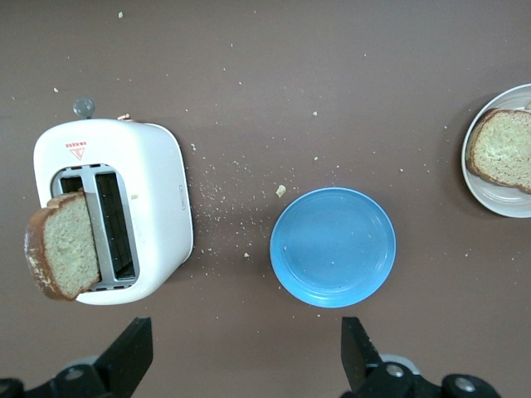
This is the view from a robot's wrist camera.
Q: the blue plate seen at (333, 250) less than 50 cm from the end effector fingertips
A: Yes.
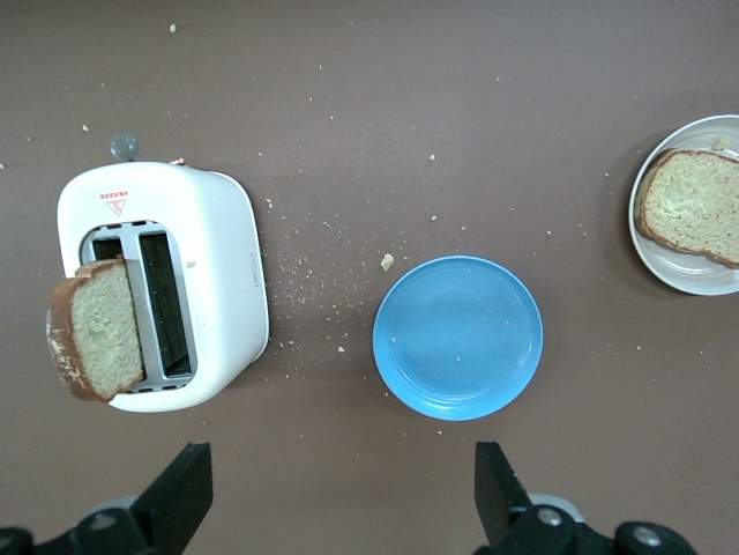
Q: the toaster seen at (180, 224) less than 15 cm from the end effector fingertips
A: No.
